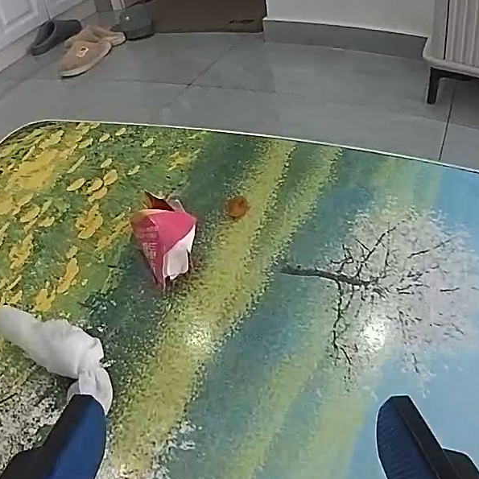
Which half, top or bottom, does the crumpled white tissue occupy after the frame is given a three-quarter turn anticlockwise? Top
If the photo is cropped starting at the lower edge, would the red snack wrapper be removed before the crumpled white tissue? No
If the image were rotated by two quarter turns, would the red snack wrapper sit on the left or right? Right
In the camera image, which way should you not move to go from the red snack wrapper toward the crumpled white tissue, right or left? Right
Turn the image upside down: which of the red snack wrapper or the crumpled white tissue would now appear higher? The crumpled white tissue
